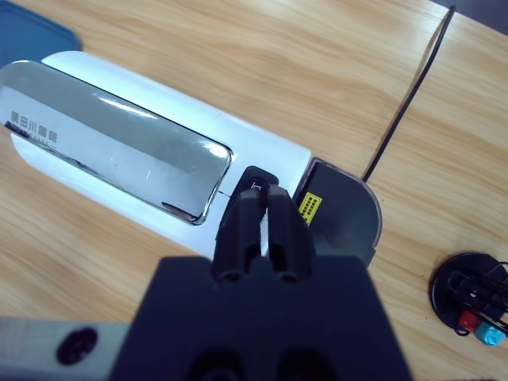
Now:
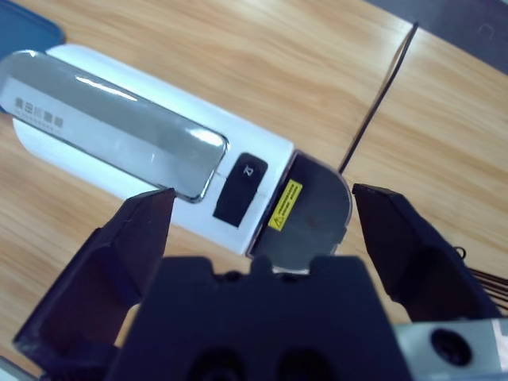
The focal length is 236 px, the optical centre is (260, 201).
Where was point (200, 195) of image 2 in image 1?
[202, 215]
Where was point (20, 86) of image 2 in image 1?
[17, 98]
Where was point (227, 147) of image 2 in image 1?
[231, 159]
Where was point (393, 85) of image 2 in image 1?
[427, 77]
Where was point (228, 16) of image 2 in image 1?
[244, 12]
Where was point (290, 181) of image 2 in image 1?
[308, 193]
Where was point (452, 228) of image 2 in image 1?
[497, 238]
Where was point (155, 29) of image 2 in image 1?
[169, 31]
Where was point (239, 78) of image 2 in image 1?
[255, 78]
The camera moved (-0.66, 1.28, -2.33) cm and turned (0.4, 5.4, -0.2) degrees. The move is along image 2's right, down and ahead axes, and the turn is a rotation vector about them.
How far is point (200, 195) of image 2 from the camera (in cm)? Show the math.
Match in image 1: (202, 215)
Lens distortion: small
Corrected for the turn = (202, 215) rotated by (-0.4, -5.4, 0.2) degrees = (178, 217)
Parallax in x = 178 − 200 = -22 px
Pixels from centre = 178 − 260 = -82 px
Depth = (focal length × move right − pixels from centre × move ahead) ÷ parallax = (236 × (-0.66) − (-82) × (-2.33)) ÷ (-22) = (-155.76 − 191.06) ÷ (-22) = -346.82 ÷ (-22) = 15.8 cm
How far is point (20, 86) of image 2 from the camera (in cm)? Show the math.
Match in image 1: (17, 98)
Lens distortion: too large to triangulate
Depth by eye ≈ 15.1 cm
